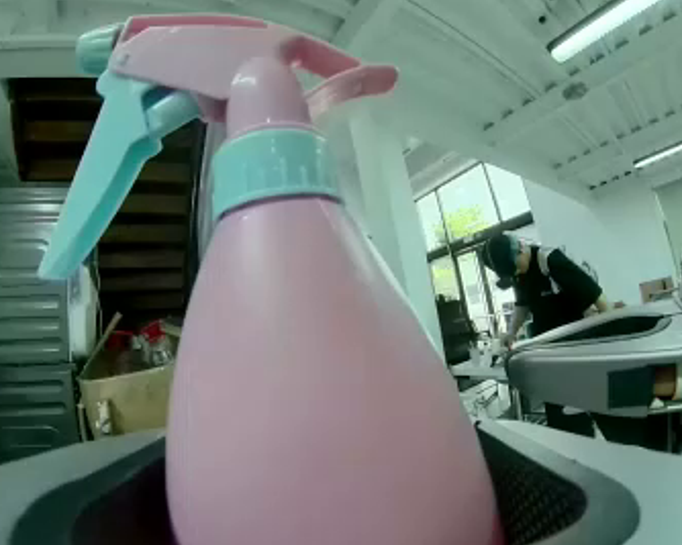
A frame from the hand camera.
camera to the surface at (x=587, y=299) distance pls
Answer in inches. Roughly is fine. 43in.
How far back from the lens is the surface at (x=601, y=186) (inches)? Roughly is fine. 162in.
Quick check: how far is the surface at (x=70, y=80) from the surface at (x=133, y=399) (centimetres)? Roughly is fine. 192cm.
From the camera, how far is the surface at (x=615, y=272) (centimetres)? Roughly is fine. 399cm.
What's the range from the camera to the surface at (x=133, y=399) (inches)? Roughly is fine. 36in.
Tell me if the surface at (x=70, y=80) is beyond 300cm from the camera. No.
